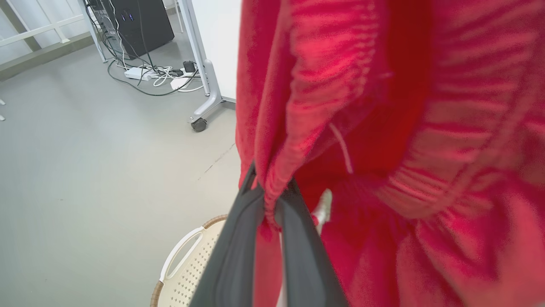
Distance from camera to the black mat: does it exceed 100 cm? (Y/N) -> The camera can't see the black mat from here.
Find the basket. Give the pixel, then the depth in centimetres. -> [187, 268], 42.2 cm
Estimate, in the real 3D scene, the distance from the point at [111, 285] to the point at [112, 166]. [centimetres] -> about 46.4 cm
